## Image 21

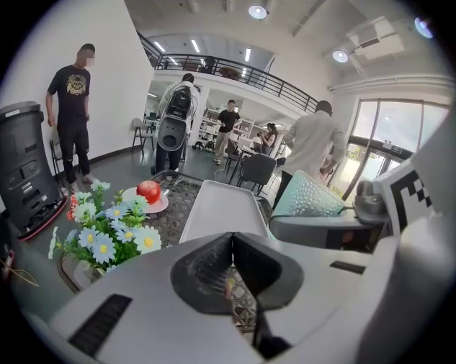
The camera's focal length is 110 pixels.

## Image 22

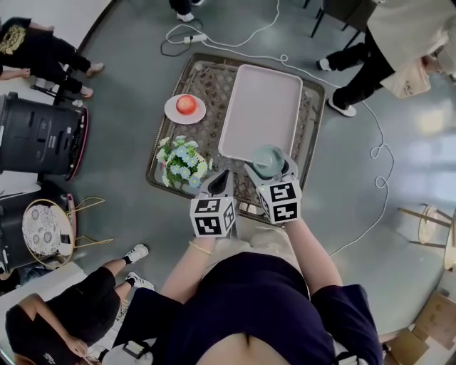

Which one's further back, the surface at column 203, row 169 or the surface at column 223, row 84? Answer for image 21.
The surface at column 223, row 84
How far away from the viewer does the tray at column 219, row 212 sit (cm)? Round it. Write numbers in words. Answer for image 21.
Thirty-nine centimetres
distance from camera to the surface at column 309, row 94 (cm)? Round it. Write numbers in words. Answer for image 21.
Three hundred twenty-four centimetres
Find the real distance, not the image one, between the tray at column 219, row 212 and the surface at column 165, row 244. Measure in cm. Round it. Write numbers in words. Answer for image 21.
Twenty-one centimetres
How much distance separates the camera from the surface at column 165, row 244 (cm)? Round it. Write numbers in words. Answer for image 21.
Twenty-four centimetres
